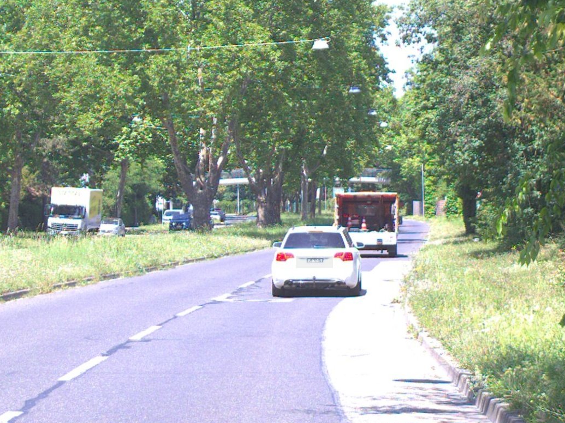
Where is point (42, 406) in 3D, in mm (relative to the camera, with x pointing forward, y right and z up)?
(15493, -1992, -1610)

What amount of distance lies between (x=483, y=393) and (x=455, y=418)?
57cm

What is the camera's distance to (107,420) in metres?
14.4

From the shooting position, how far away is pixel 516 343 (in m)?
19.3

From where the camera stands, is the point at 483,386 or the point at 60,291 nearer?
the point at 483,386

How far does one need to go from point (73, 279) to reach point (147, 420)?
25.3 metres

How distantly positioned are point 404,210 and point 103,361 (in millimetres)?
49407

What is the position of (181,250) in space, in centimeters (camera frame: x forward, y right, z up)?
(5659, -306, -117)

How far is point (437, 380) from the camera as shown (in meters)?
18.7

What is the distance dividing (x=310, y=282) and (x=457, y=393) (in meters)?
18.8

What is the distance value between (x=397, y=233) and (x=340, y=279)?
105 ft

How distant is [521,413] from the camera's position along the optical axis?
45.4 feet

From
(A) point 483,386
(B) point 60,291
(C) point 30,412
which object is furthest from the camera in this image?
(B) point 60,291

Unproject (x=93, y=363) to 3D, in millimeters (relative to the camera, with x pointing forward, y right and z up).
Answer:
(20413, -2069, -1651)

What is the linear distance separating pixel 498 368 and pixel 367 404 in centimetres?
136

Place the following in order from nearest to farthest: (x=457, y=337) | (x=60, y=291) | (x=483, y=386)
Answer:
(x=483, y=386), (x=457, y=337), (x=60, y=291)

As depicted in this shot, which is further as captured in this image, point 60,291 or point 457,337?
point 60,291

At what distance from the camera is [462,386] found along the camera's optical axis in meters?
18.1

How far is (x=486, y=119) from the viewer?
4961 centimetres

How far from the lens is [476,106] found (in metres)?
48.5

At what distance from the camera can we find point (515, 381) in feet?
50.1

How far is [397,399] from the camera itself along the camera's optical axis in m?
16.6
